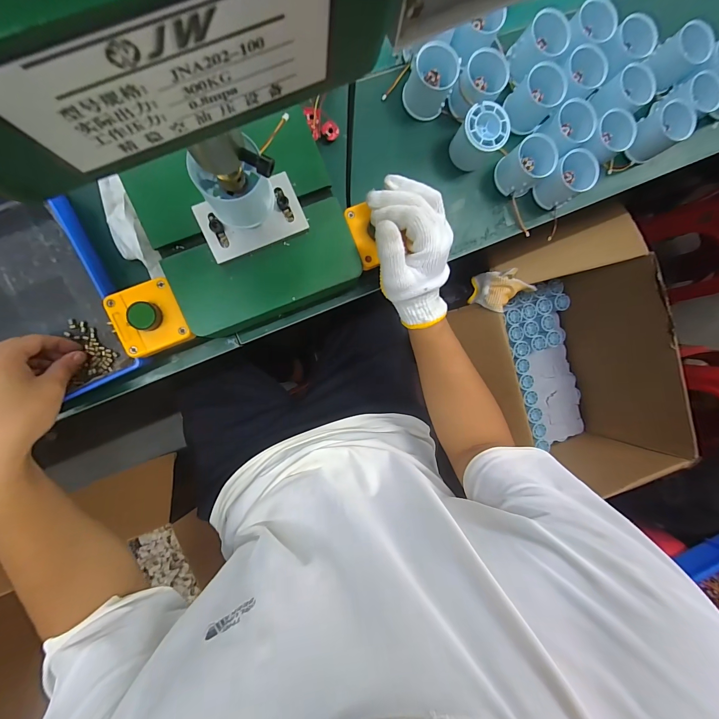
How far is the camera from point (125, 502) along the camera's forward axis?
925mm

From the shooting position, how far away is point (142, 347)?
0.332m

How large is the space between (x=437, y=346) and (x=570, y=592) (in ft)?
0.869

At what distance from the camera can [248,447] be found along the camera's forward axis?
545mm

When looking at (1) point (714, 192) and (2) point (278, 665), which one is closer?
(2) point (278, 665)

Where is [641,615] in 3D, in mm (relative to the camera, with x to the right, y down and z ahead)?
(162, 147, 186)

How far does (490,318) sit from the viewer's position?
2.476ft

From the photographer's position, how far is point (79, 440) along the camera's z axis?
109.2cm

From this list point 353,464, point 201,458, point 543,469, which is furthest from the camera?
point 201,458

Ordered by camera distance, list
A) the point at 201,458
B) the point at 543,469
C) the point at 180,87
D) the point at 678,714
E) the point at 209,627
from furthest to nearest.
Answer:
the point at 201,458, the point at 543,469, the point at 209,627, the point at 678,714, the point at 180,87

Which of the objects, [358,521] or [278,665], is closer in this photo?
[278,665]

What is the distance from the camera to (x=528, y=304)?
110.4cm

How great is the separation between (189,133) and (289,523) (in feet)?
1.309

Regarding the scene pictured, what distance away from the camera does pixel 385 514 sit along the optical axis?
32.6 cm

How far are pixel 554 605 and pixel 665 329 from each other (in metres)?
0.959

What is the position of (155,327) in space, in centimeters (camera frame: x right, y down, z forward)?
(-20.8, -3.3, 33.0)

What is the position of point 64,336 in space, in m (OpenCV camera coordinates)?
(-0.323, -0.025, 0.354)

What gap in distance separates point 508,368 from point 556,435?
681mm

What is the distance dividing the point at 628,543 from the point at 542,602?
3.63 inches

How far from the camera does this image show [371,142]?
0.423 m

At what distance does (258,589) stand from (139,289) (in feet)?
1.018

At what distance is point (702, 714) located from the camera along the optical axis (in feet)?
0.506

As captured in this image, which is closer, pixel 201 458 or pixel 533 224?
pixel 533 224
